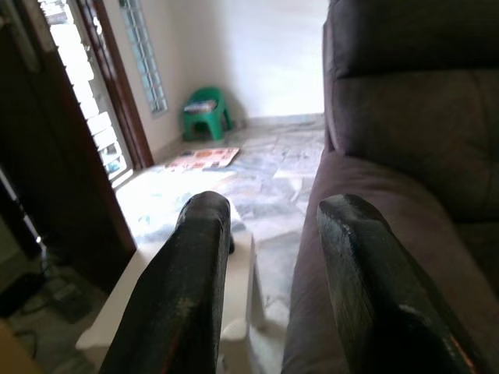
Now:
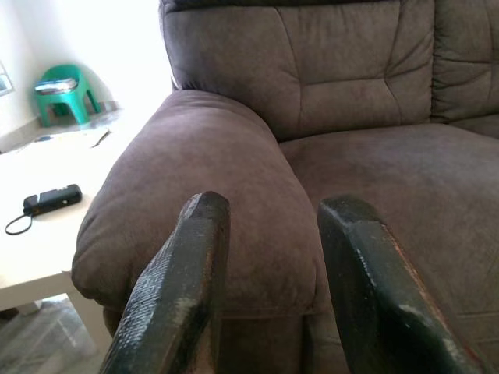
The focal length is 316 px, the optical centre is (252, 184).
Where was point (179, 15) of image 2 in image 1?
[352, 81]
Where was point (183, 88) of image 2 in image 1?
[346, 154]
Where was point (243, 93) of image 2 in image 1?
[417, 168]
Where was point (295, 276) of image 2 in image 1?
out of view
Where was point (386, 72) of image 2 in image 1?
out of view
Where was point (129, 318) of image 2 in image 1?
on the gripper
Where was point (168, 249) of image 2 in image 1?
on the gripper
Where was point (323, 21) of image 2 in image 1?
out of view
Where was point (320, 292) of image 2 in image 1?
out of view
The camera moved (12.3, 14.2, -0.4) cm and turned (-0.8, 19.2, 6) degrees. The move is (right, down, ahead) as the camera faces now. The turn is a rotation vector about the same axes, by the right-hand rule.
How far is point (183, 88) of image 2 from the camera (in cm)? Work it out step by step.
Same point in image 1: (346, 154)
Lens distortion: small
Without the rotation = (346, 154) rotated by (0.8, -19.2, -6) degrees = (234, 147)
Parallax in y = 147 - 88 = 59 px
Pixels from centre = 147 - 184 = -37 px
Depth = (focal length * move down - pixels from centre * move ahead) / parallax = (316 * 14.2 - (-37) * (-0.4)) / 59 = (4487.2 - 14.8) / 59 = 4472.4 / 59 = 75.8 cm
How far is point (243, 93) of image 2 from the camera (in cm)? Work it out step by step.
Same point in image 1: (417, 168)
Lens distortion: small
Without the rotation = (417, 168) rotated by (0.8, -19.2, -6) degrees = (296, 155)
Parallax in y = 155 - 93 = 62 px
Pixels from centre = 155 - 184 = -29 px
Depth = (focal length * move down - pixels from centre * move ahead) / parallax = (316 * 14.2 - (-29) * (-0.4)) / 62 = (4487.2 - 11.6) / 62 = 4475.6 / 62 = 72.2 cm
